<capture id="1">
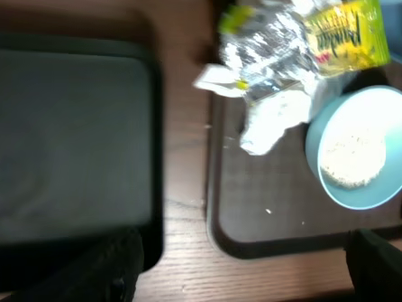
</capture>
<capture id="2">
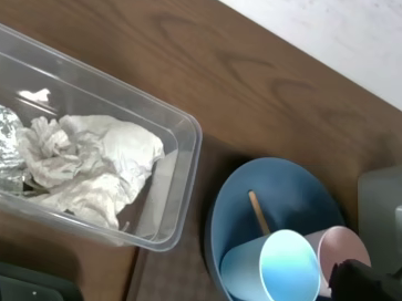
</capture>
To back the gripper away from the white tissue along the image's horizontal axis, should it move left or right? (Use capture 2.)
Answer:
Right.
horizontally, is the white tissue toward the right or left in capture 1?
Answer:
Right.
